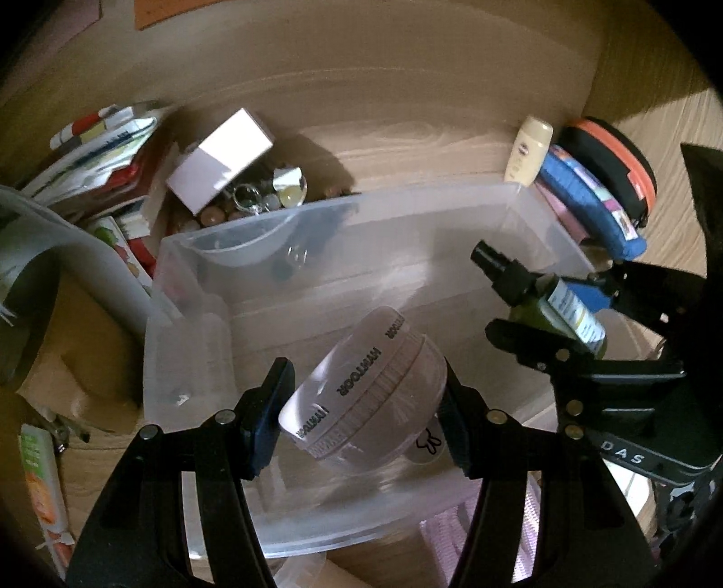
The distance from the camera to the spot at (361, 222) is 6.8 inches.
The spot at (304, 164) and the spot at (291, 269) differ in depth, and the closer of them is the spot at (291, 269).
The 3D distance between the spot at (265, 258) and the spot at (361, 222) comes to 2.7 inches.
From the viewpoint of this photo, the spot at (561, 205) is 10.5 inches away.
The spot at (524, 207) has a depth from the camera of 7.2 inches.
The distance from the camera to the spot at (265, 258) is 7.1 inches.
